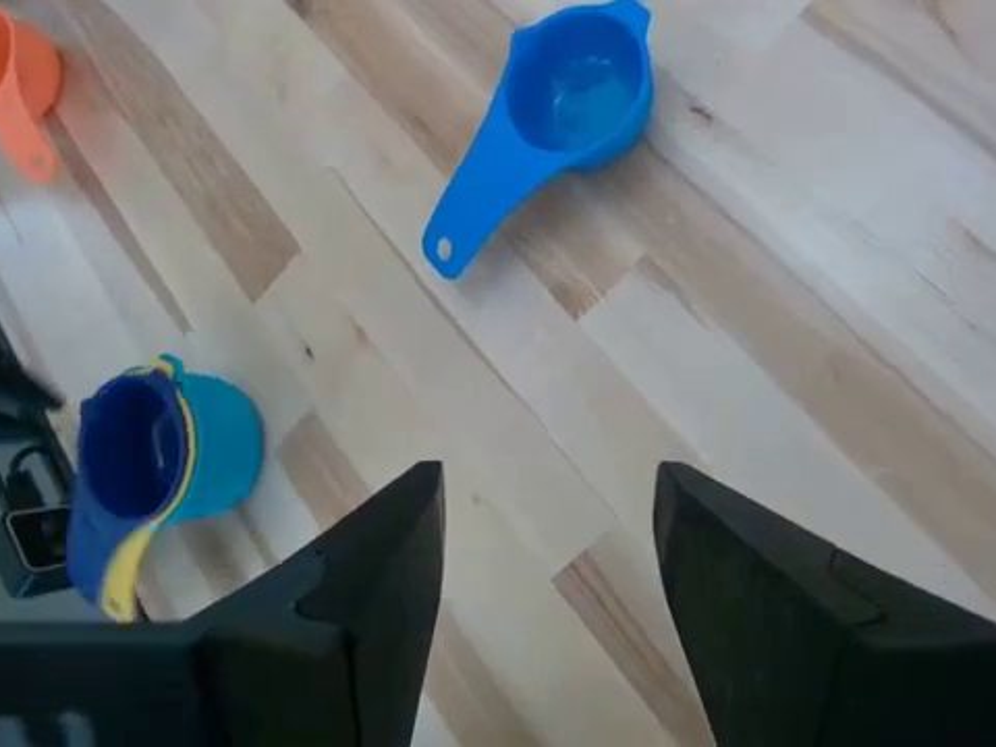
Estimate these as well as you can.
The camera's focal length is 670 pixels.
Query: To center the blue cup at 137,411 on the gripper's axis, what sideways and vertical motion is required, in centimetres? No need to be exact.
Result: left: 20 cm and down: 9 cm
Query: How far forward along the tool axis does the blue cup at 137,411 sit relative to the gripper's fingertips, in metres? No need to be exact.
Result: about 0.24 m
